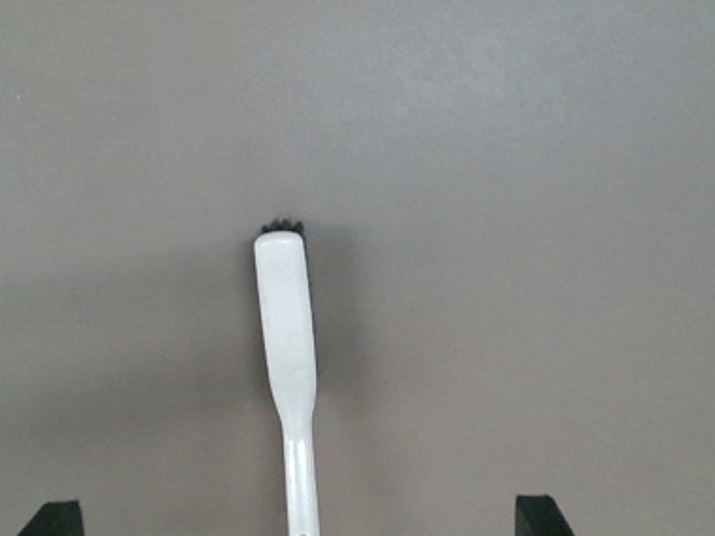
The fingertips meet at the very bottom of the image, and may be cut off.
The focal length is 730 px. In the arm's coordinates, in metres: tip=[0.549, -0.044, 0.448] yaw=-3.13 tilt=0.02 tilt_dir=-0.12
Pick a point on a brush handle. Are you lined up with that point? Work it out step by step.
Brush handle: at (299, 449)
Going straight down, the gripper lands at: (342, 254)
Gap right in the picture: about -0.034 m
Gap up in the picture: about -0.149 m
Picture right, in the arm's axes = (cos(yaw), sin(yaw)) = (cos(-3.13), sin(-3.13)) = (-1.000, -0.012)
Picture up, in the arm's axes = (-sin(yaw), cos(yaw)) = (0.012, -1.000)
Move = gap right * picture right + gap up * picture up = -0.034 * (-1.000, -0.012) + (-0.149) * (0.012, -1.000) = (0.032, 0.149) m
Target = tip + move = (0.549, -0.044) + (0.032, 0.149) = (0.581, 0.105) m
Length of the move = sqrt(0.032^2 + 0.149^2) = 0.152 m
Lined up (within 0.02 m)? 0.152 >= 0.02, so no
